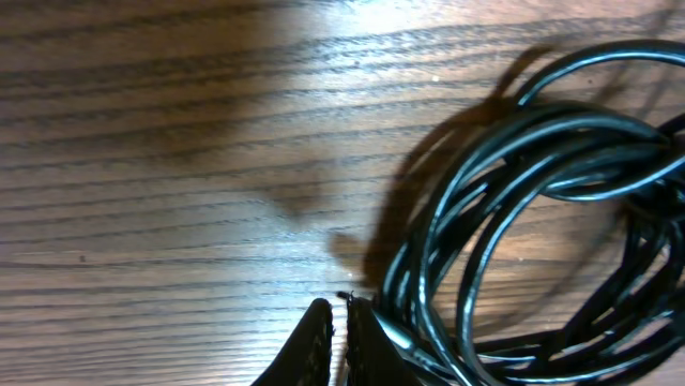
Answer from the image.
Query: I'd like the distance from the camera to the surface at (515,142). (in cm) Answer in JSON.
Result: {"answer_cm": 9.3}
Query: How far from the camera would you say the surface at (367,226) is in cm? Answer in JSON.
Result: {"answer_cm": 11.6}
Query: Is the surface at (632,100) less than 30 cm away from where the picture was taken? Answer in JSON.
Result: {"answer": true}
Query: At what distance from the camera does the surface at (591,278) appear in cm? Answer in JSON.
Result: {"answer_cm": 15.6}
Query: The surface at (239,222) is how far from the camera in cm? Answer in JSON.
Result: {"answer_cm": 10.6}
